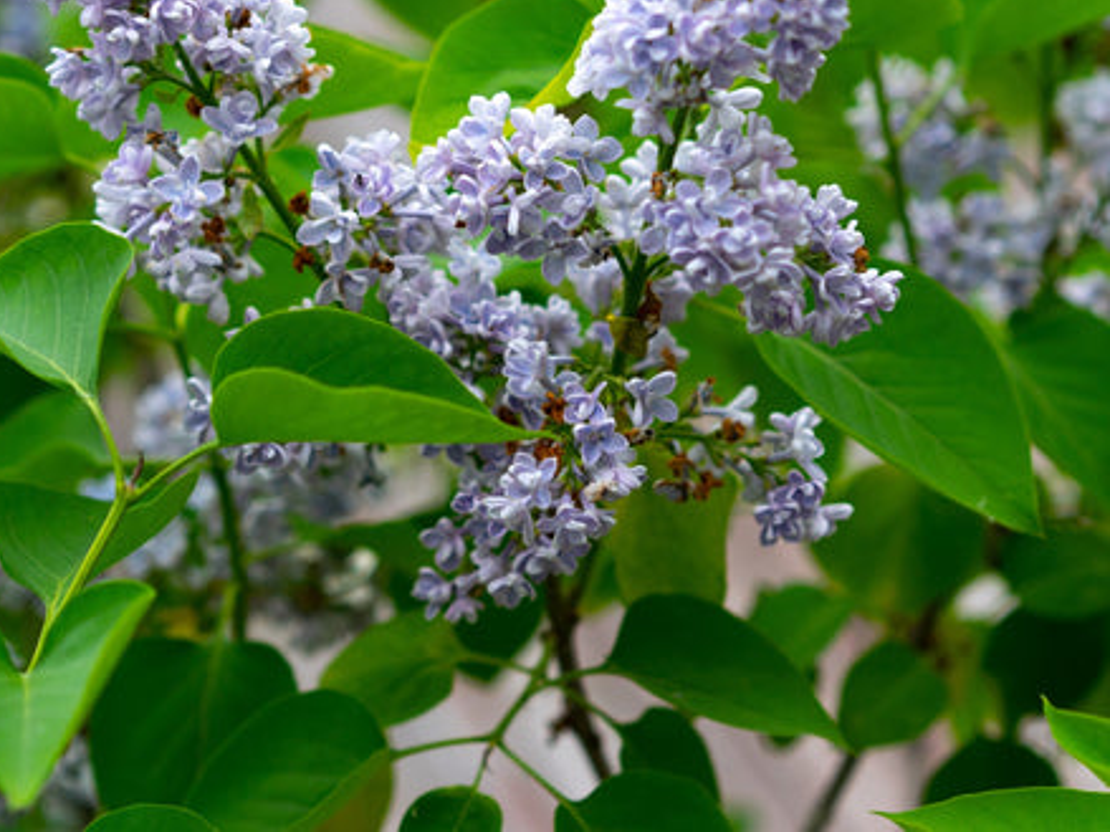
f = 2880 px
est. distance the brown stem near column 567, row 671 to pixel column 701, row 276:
6 inches
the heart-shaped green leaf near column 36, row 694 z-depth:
23 inches
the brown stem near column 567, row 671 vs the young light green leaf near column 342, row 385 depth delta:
5 inches
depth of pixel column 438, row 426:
24 inches
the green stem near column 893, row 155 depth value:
31 inches
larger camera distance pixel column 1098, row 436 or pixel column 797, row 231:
pixel column 1098, row 436
